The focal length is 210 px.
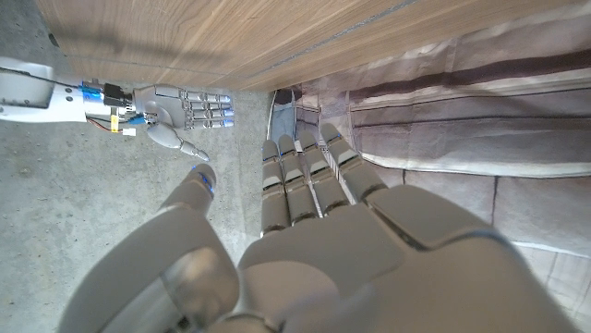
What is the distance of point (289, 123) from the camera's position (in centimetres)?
100.5

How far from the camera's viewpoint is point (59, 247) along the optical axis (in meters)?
0.663

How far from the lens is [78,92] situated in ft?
1.186

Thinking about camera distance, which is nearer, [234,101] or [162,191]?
[162,191]

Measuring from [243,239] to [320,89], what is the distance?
0.778 meters

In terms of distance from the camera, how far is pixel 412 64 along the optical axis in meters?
0.578

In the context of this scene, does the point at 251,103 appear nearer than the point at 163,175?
No

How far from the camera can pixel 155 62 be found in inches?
22.75

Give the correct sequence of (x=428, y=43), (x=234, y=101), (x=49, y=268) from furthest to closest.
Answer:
(x=234, y=101) → (x=49, y=268) → (x=428, y=43)

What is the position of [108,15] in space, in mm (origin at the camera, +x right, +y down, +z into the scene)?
(-302, -237, 343)

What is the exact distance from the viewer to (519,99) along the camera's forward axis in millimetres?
442

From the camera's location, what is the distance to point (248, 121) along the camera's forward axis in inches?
40.43

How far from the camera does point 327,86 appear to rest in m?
0.816

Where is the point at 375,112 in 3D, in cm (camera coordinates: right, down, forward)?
(26.1, -16.7, 64.0)

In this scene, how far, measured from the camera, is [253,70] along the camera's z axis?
0.697 metres

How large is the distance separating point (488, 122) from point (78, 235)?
1.206m

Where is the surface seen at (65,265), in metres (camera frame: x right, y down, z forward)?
(-0.737, 0.281, 0.676)

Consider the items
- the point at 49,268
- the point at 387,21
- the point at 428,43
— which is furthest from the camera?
the point at 49,268

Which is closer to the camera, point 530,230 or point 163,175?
point 530,230

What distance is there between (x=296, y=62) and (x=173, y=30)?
341 millimetres

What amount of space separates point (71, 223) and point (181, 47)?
2.132 ft

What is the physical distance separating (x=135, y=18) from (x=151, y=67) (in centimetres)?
31.3

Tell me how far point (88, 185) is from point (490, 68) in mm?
1169
